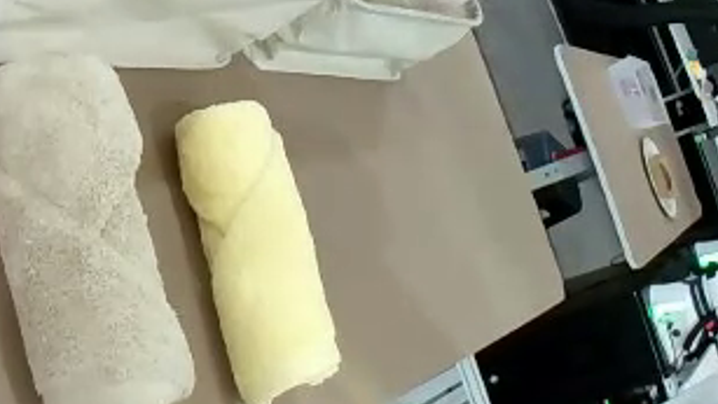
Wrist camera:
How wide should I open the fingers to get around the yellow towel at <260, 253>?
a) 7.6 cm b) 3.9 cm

a) 7.6 cm

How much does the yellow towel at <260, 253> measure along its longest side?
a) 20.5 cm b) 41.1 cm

a) 20.5 cm

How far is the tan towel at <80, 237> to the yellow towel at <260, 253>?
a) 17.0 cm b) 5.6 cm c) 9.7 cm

a) 17.0 cm

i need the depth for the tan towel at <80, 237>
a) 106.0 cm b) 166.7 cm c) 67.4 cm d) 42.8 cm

d) 42.8 cm

